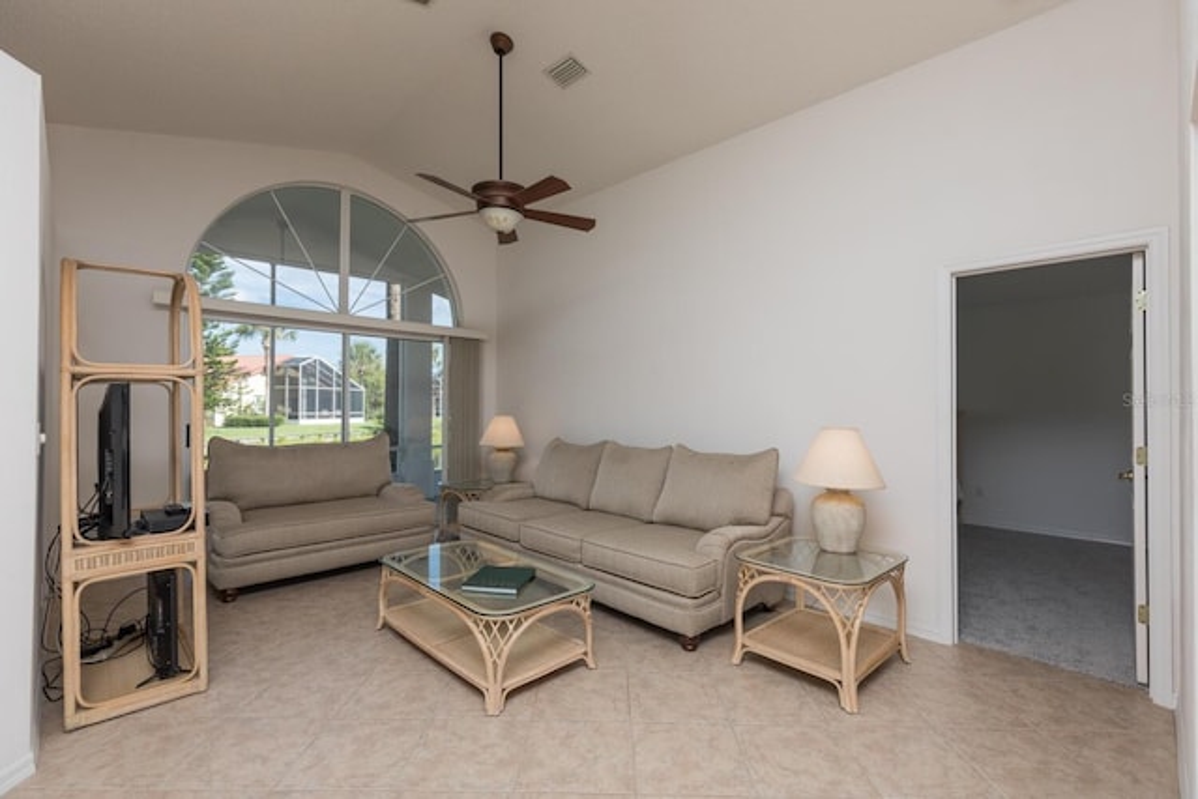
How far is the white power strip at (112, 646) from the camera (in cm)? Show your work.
Edges: (80, 656), (144, 630)
Physical size ≈ 33.6 cm
Size in the image = sqrt((144 - 80)^2 + (656 - 630)^2) = 69 px
Focal length ≈ 570 px
Distance = focal length * physical size / size in the image = 570 * 33.6 / 69 = 277.6 cm
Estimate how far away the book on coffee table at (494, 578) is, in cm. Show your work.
Edges: (466, 579), (533, 581)
Physical size ≈ 32.9 cm
Size in the image = sqrt((533 - 466)^2 + (581 - 579)^2) = 67 px
Distance = focal length * physical size / size in the image = 570 * 32.9 / 67 = 279.9 cm
